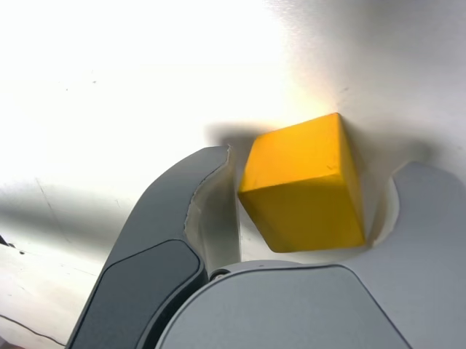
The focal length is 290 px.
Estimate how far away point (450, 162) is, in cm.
12.1
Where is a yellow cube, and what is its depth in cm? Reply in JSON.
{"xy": [306, 185], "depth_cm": 9.9}
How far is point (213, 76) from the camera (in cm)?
12.4
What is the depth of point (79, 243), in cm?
27.1
